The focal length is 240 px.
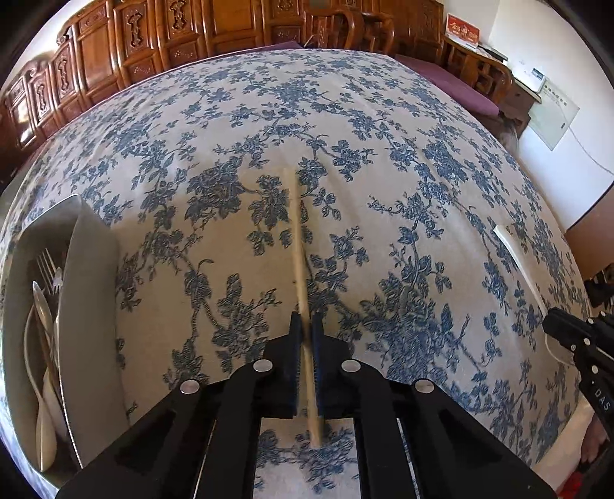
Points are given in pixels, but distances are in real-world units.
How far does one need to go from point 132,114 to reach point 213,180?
10.88 inches

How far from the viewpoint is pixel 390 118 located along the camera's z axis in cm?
23.5

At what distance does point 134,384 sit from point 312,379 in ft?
0.371

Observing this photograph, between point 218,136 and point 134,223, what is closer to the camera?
point 134,223

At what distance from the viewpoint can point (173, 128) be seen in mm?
215

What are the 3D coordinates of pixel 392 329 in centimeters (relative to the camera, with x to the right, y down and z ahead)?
(5.1, 4.0, 12.9)

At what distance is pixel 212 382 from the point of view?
0.112 metres

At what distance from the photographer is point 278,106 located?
23.1cm

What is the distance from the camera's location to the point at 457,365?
119 millimetres

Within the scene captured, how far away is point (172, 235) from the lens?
151 mm

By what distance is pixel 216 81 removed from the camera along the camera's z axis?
28.2 cm

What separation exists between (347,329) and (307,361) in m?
0.029

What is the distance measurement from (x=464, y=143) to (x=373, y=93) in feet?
0.482

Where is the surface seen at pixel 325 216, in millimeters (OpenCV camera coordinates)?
(13, -31, 162)

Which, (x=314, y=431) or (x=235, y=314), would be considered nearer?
(x=314, y=431)

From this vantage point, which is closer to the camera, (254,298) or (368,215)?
(254,298)

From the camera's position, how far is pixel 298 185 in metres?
0.174

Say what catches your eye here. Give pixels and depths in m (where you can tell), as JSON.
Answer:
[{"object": "grey utensil tray", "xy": [91, 307]}, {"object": "blue floral tablecloth", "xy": [383, 134], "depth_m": 0.216}, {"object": "pale wooden chopstick", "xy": [295, 230], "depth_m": 0.156}]
